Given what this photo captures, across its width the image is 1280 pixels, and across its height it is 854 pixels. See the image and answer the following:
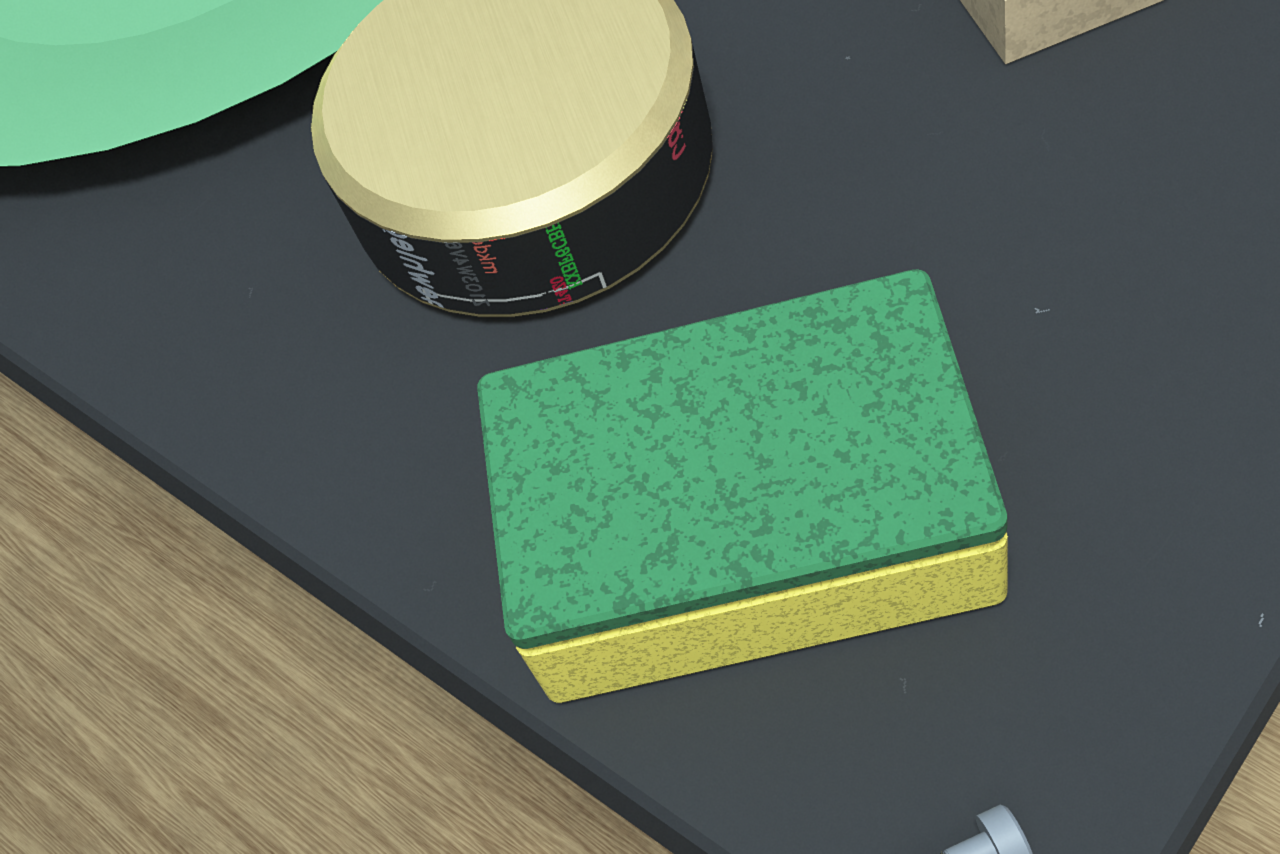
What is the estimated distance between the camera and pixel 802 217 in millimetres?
343

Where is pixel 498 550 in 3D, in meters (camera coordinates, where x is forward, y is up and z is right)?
(0.277, -0.022, -0.025)

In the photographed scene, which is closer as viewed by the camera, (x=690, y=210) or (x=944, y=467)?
(x=944, y=467)

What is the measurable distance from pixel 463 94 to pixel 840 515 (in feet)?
0.427

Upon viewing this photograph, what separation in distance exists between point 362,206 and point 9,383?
1401 millimetres

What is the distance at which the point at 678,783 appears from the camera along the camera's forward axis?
280 mm

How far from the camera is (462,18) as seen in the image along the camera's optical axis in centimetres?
34.6

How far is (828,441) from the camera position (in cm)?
27.5

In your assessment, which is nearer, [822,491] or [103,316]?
[822,491]

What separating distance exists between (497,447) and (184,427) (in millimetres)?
94

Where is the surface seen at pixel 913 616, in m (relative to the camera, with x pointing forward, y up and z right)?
(0.283, -0.034, 0.049)

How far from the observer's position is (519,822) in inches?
48.99

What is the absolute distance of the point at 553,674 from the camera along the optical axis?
0.921ft

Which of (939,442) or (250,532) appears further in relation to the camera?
(250,532)

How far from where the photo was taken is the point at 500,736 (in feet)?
4.221

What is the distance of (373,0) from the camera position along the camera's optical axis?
384mm

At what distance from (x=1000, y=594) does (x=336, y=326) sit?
6.29 inches
